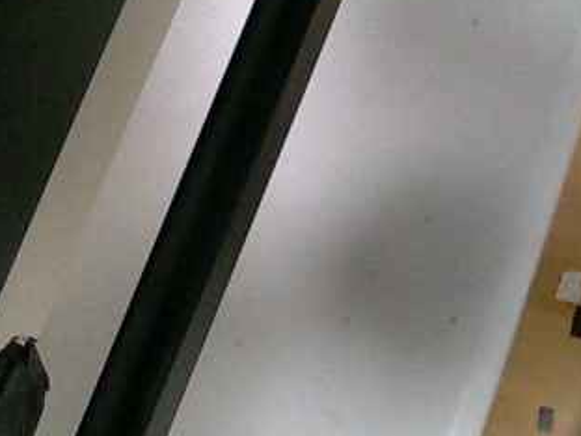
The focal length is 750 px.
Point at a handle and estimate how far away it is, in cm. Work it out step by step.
Pixel: (205, 204)
Edge pixels: (186, 169), (260, 199)
Apparent size = √((260 − 186)² + (199 − 169)²) = 80 px
Physical size ≈ 1.0 cm
Distance = focal length × physical size / apparent size = 750 × 1.0 / 80 = 9.4 cm
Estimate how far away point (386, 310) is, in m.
0.242
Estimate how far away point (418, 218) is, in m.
0.245
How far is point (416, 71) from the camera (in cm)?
25.3
